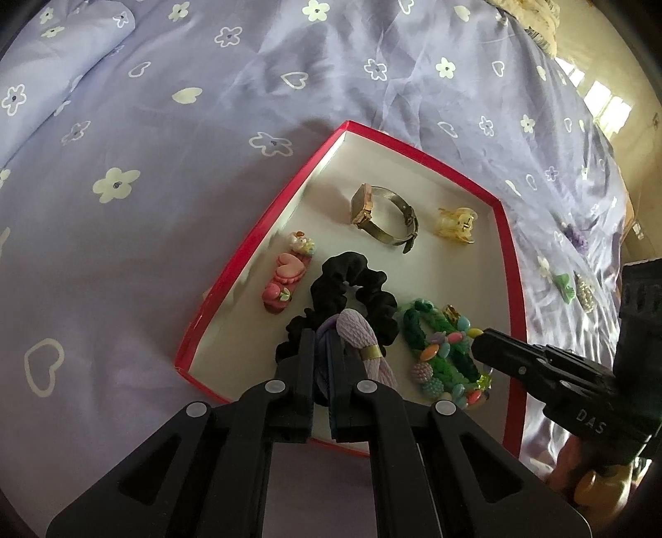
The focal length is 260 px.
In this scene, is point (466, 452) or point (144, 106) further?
point (144, 106)

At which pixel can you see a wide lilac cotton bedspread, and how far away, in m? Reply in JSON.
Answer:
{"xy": [174, 215], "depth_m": 0.154}

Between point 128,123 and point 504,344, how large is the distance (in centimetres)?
37.9

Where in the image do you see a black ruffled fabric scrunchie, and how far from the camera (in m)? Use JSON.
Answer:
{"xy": [364, 290], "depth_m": 0.156}

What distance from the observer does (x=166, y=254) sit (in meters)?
0.139

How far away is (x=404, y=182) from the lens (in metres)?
0.247

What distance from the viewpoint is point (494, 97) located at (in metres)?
0.330

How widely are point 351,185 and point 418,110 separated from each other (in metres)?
0.231

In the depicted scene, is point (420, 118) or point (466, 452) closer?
point (466, 452)

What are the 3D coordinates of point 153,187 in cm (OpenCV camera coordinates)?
(-12.7, -6.5, 15.9)

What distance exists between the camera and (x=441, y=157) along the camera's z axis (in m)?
0.291

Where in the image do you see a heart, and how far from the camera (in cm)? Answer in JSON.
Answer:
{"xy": [285, 281], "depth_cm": 14.5}

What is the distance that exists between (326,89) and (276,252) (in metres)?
0.261

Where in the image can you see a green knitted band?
[418,331]

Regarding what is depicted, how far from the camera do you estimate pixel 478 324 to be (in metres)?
0.176

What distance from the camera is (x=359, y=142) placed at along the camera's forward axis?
262mm

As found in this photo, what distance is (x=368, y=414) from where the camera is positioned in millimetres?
68

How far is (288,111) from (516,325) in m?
0.315

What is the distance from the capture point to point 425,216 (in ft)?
0.749

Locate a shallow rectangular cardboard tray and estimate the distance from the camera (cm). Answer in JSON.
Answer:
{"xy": [265, 225], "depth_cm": 15.1}

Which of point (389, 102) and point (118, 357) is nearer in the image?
point (118, 357)

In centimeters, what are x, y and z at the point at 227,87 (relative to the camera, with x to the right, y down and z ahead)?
(-11.5, -23.2, 24.3)

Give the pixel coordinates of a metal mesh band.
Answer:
(382, 217)
